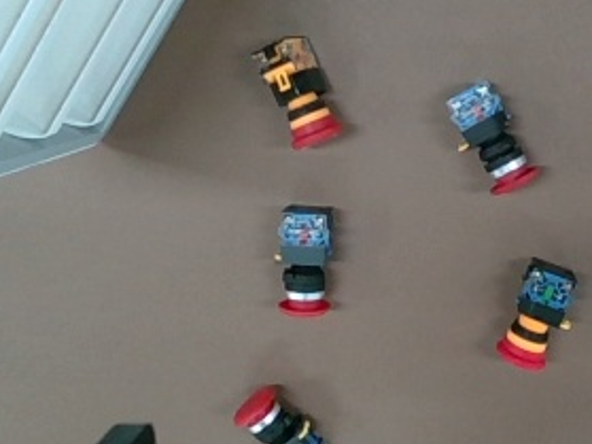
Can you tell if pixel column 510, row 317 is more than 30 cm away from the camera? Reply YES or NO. YES
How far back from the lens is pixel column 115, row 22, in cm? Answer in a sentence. Measured from the camera, pixel column 115, row 22 is 53.5 cm away.
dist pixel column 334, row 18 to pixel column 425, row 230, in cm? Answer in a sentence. The vector from pixel column 334, row 18 to pixel column 425, row 230 has a length of 16.8 cm.
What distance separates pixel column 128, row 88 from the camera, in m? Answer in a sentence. Pixel column 128, row 88 sits 0.622 m from the camera.
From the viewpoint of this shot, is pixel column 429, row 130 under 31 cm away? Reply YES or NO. NO
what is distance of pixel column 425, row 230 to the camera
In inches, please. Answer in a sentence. From where the picture was taken, pixel column 425, row 230 is about 23.9 in away.
